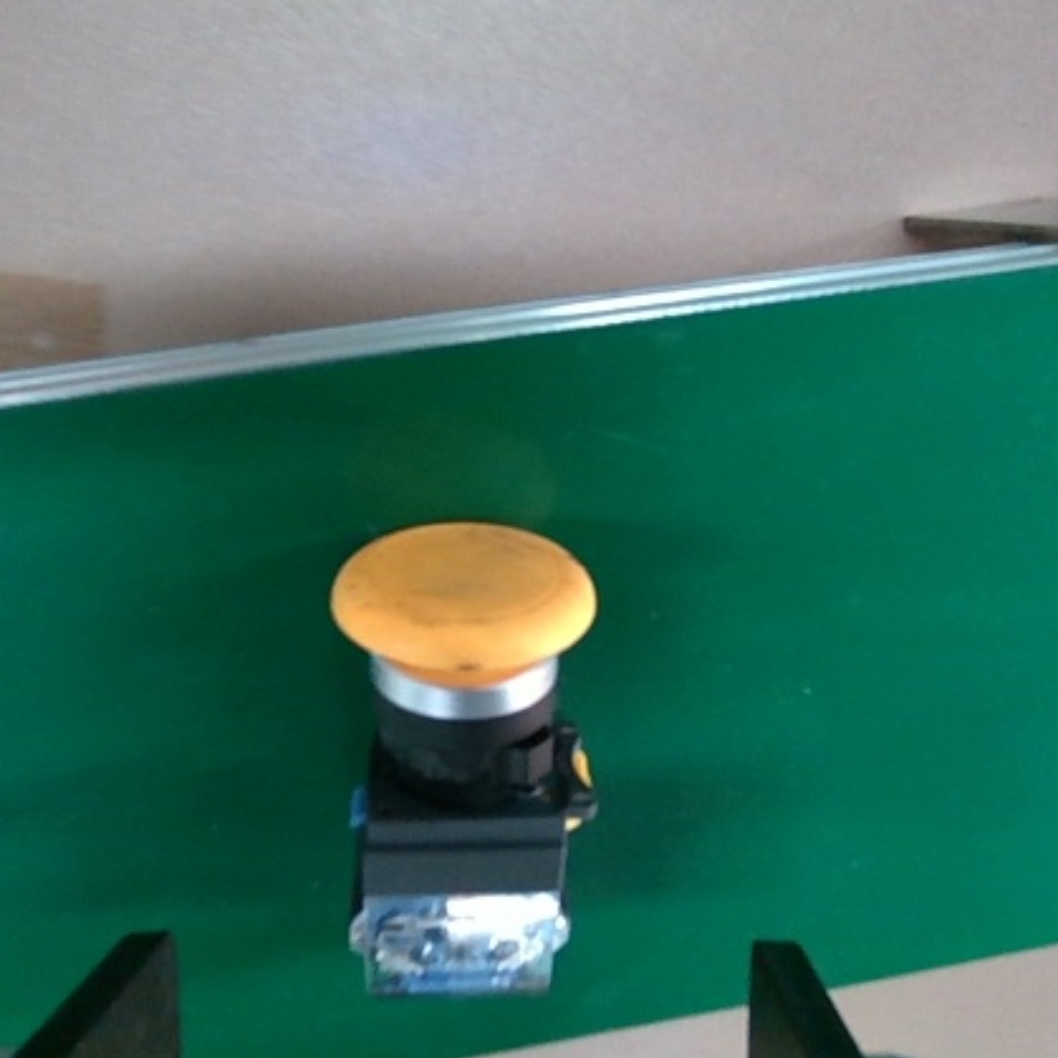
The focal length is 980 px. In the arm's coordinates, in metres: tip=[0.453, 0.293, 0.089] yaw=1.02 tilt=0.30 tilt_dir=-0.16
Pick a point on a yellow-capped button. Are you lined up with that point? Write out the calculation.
Yellow-capped button: at (465, 604)
Going straight down, the gripper lands at: (472, 965)
Offset right in the picture ≈ 0.002 m
Offset up in the picture ≈ 0.065 m
Picture right, in the arm's axes = (cos(yaw), sin(yaw)) = (cos(1.02), sin(1.02)) = (0.523, 0.852)
Picture up, in the arm's axes = (-sin(yaw), cos(yaw)) = (-0.852, 0.523)
Move = offset right · picture right + offset up · picture up = 0.002 · (0.523, 0.852) + 0.065 · (-0.852, 0.523) = (-0.054, 0.036) m
New position = tip + move = (0.453, 0.293) + (-0.054, 0.036) = (0.399, 0.329) m
Length of the move = √((-0.054)² + 0.036²) = 0.065 m
Lined up (within 0.02 m)? 0.065 ≥ 0.02, so no
